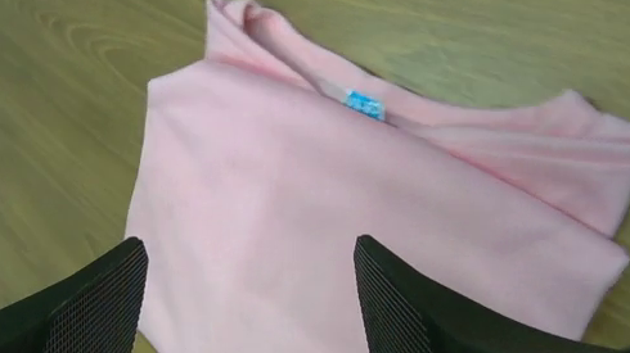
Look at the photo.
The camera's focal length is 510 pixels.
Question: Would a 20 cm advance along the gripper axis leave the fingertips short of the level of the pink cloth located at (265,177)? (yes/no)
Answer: No.

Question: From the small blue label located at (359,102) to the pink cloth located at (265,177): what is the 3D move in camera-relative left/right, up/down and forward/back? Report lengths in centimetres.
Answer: Left 4.6 cm, down 3.7 cm, forward 1.1 cm.

